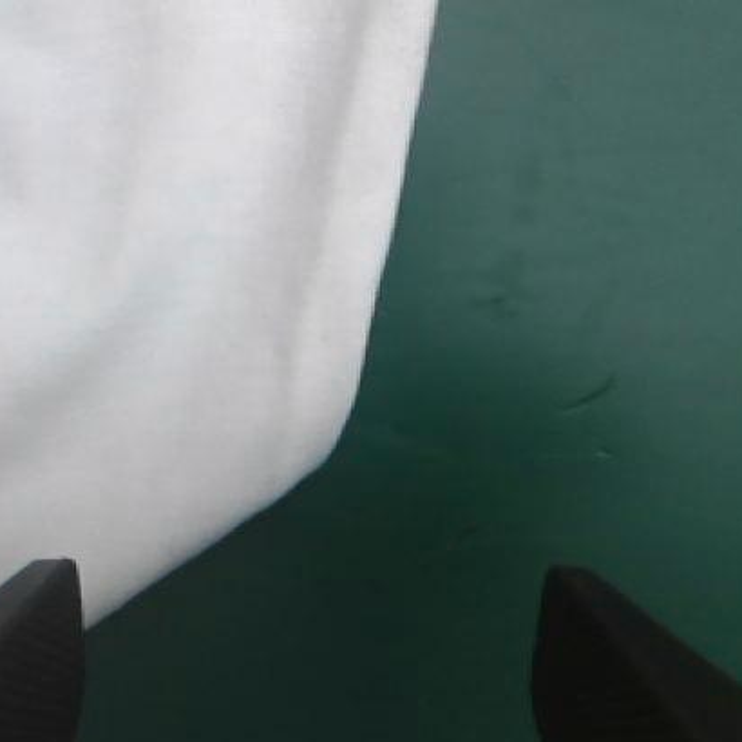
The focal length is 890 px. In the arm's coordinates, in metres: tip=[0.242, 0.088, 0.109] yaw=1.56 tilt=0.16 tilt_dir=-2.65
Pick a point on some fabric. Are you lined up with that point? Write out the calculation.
Fabric: at (55, 248)
Spot straight below the gripper: (322, 539)
Gap right in the picture ≈ -0.045 m
Gap up in the picture ≈ 0.049 m
Picture right, in the arm's axes = (cos(yaw), sin(yaw)) = (cos(1.56), sin(1.56)) = (0.011, 1.000)
Picture up, in the arm's axes = (-sin(yaw), cos(yaw)) = (-1.000, 0.011)
Move = gap right × picture right + gap up × picture up = -0.045 × (0.011, 1.000) + 0.049 × (-1.000, 0.011) = (-0.049, -0.044) m
Target = tip + move = (0.242, 0.088) + (-0.049, -0.044) = (0.193, 0.044) m
Length of the move = √((-0.049)² + (-0.044)²) = 0.066 m
Lined up (within 0.02 m)? 0.066 ≥ 0.02, so no
